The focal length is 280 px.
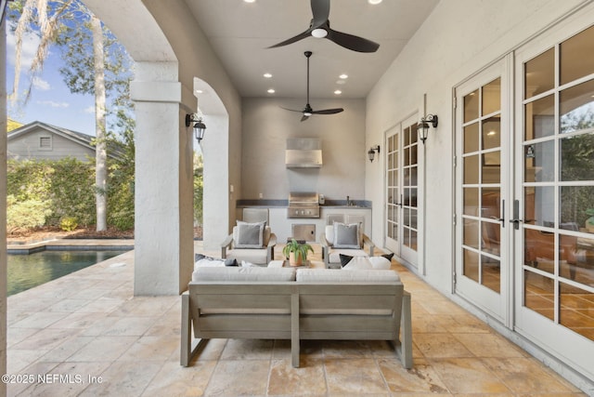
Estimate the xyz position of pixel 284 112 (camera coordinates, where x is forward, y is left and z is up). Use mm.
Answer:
(7234, 324, 2211)

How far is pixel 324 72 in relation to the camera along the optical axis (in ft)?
18.5

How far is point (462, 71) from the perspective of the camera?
299 centimetres

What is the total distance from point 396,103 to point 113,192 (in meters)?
7.85

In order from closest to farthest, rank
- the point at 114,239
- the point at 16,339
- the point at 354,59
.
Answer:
the point at 16,339 → the point at 354,59 → the point at 114,239

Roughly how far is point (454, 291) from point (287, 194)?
15.6ft

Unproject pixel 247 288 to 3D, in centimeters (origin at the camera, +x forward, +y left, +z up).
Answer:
(191, 34, -62)

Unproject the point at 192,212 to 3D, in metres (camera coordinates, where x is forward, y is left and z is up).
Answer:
(3.81, 1.43, -0.19)

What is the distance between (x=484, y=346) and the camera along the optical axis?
7.43 ft

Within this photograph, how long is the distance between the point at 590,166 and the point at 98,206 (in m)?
9.54

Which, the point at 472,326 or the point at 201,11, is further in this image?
the point at 201,11

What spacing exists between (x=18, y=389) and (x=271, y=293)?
5.41ft

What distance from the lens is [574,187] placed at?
1835mm

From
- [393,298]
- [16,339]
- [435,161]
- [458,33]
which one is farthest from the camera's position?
[435,161]

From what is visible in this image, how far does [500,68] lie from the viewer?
8.15 ft

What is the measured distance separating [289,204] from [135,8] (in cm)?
501

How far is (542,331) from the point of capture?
207cm

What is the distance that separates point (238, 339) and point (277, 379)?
0.63 m

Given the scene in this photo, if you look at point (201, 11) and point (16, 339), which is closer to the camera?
point (16, 339)

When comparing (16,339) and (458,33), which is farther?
(458,33)

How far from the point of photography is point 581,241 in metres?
1.79

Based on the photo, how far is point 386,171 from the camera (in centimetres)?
575

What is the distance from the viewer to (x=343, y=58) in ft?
16.3
